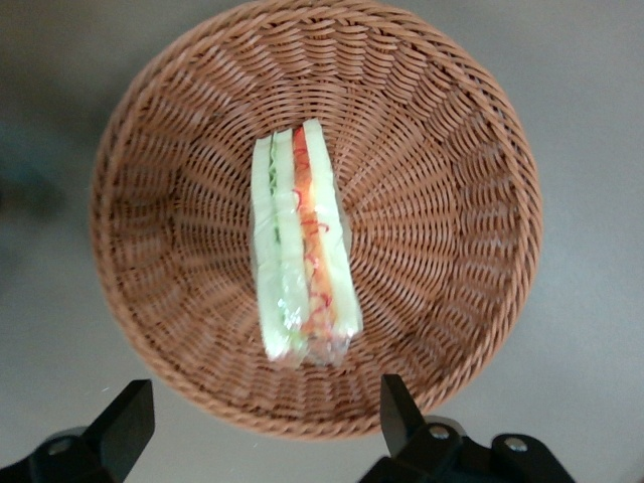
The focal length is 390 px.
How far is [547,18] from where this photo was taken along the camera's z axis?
0.899 ft

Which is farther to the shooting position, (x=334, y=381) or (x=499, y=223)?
(x=334, y=381)

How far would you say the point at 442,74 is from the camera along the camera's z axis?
0.236 m

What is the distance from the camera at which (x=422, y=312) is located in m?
0.305

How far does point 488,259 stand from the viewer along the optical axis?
273mm

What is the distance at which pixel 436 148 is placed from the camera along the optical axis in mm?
282

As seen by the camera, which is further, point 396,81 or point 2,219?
point 2,219

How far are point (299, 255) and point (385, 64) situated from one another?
5.48 inches

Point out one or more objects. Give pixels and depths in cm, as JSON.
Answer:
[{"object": "sandwich", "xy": [302, 243], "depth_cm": 20.9}]

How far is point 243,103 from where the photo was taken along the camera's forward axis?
27.3 cm

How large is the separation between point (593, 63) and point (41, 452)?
37.0cm

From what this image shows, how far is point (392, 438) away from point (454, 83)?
0.205 meters

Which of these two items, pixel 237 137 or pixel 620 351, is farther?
pixel 620 351

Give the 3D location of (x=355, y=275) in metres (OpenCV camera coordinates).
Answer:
(0.024, 0.022, 0.299)

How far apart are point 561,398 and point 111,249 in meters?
0.379

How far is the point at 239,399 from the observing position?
0.935ft

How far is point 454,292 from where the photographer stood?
0.293 meters

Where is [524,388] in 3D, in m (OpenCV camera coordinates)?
(0.172, 0.122, 0.333)
